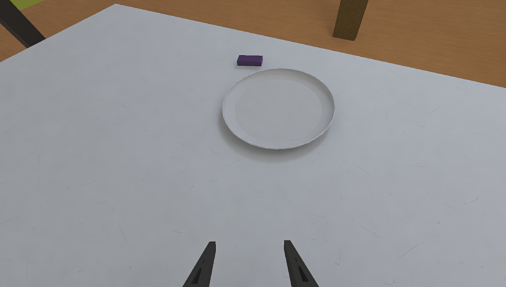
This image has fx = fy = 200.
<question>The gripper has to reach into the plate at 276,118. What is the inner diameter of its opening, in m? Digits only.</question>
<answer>0.141</answer>
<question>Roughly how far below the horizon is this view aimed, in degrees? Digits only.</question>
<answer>55</answer>
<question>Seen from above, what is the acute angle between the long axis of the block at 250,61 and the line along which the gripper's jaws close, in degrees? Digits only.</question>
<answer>12</answer>
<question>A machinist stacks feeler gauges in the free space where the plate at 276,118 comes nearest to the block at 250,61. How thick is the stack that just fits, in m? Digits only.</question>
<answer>0.024</answer>
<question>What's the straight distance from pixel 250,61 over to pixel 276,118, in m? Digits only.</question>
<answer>0.121</answer>
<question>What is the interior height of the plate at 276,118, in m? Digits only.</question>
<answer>0.009</answer>
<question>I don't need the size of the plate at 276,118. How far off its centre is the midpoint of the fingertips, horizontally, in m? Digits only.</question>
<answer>0.173</answer>
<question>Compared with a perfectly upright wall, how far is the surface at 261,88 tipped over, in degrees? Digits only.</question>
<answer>90</answer>
